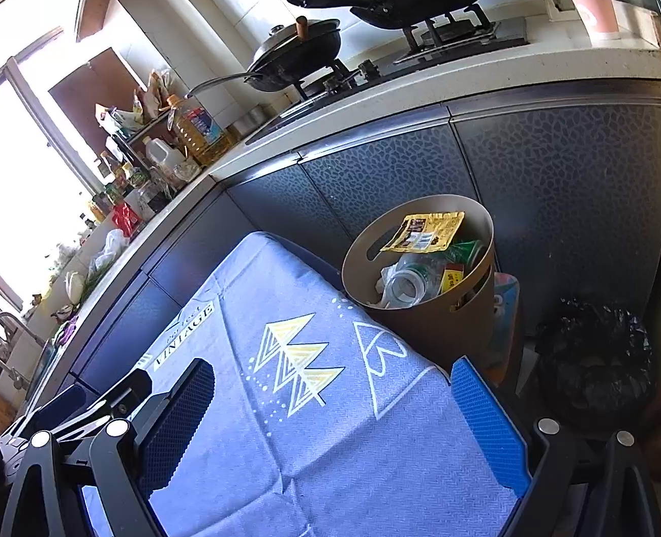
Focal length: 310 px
Point x=236, y=21 — depth?
95.4 centimetres

Where in the image do you see the stove, and how far from the camera (in cm)?
x=431, y=42, 50.5 centimetres

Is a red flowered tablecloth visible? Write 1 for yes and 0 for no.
0

Camera-to-point x=279, y=254 range?
48.4 centimetres

